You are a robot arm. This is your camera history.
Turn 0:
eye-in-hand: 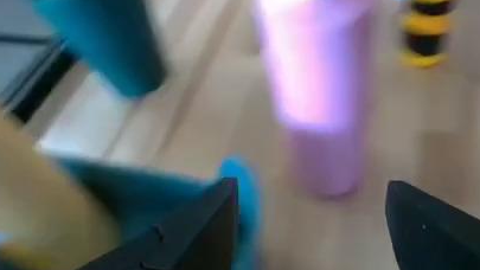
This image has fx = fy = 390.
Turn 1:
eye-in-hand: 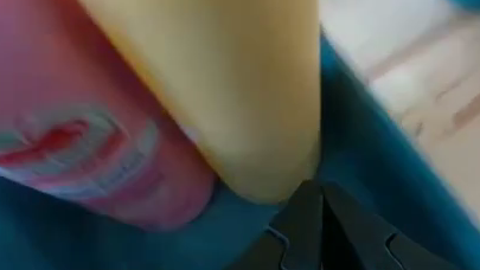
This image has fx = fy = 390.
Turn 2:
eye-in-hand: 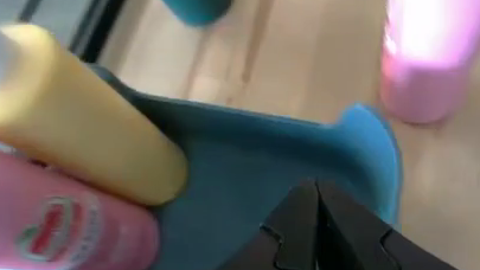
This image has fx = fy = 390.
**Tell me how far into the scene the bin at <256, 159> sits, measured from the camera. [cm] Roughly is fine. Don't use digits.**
Twenty-six centimetres.

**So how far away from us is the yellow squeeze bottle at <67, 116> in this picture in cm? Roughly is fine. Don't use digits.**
Seventeen centimetres.

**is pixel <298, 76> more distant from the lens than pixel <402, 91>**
Yep.

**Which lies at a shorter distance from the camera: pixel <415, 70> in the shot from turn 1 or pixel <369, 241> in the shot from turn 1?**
Pixel <369, 241> in the shot from turn 1.

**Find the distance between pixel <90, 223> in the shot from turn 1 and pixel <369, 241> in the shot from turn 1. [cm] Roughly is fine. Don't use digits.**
Fourteen centimetres.

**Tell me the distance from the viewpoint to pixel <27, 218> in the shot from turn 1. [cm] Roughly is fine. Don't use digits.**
Fifteen centimetres.

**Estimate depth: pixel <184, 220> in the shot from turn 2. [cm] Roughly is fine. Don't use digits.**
Twenty-six centimetres.

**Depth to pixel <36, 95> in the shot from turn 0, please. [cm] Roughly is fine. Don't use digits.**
Thirty-six centimetres.

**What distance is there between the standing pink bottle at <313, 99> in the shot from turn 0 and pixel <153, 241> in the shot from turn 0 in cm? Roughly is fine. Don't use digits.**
Twelve centimetres.

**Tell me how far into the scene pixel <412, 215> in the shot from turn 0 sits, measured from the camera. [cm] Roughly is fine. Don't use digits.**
Eight centimetres.

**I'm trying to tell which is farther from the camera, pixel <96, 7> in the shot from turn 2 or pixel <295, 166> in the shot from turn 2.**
Pixel <96, 7> in the shot from turn 2.

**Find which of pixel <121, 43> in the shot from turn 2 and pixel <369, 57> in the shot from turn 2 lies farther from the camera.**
Pixel <121, 43> in the shot from turn 2.

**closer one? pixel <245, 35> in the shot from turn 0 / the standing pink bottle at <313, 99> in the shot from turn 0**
The standing pink bottle at <313, 99> in the shot from turn 0.

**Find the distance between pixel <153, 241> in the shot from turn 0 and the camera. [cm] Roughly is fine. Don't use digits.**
Seven centimetres.

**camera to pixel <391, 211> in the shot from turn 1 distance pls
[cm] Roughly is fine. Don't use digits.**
Fifteen centimetres.

